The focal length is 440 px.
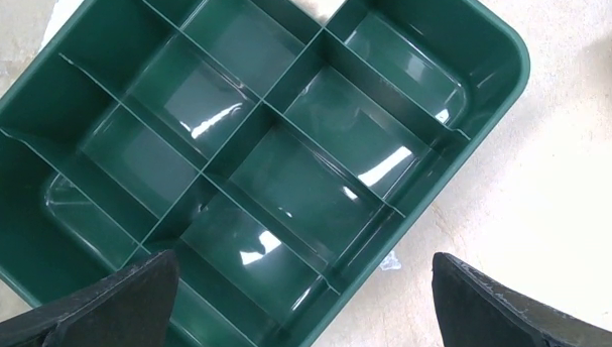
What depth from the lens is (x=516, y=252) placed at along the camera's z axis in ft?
1.053

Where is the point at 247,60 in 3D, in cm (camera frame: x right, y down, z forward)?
(-4.6, -8.9, 34.6)

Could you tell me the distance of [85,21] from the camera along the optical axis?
27.5cm

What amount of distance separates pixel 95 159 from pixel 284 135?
15.2cm

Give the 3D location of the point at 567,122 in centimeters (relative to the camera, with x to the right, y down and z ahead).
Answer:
(20.0, -3.9, 32.5)

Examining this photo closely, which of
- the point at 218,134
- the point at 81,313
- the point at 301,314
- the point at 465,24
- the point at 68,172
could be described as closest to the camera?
the point at 81,313

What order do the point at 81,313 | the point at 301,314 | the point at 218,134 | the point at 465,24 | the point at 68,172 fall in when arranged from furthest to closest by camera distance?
the point at 218,134 > the point at 301,314 > the point at 68,172 > the point at 465,24 > the point at 81,313

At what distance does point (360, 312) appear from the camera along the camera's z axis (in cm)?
32.7

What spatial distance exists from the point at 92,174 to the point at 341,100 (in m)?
0.193

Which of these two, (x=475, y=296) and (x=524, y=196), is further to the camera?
(x=524, y=196)

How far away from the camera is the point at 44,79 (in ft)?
0.919

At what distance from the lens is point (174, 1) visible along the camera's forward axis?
328mm

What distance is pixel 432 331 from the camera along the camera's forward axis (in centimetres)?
32.2

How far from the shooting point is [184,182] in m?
0.344

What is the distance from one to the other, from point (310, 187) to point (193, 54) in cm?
14.0

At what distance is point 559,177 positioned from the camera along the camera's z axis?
323mm

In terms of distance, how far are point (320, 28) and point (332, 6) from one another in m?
0.017

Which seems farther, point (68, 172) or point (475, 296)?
point (68, 172)

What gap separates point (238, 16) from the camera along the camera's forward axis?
13.72 inches

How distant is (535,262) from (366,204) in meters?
0.136

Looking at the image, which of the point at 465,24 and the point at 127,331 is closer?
the point at 127,331

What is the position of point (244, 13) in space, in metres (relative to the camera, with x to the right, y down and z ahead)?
(-0.048, -0.126, 0.348)

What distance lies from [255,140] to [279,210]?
0.056 meters
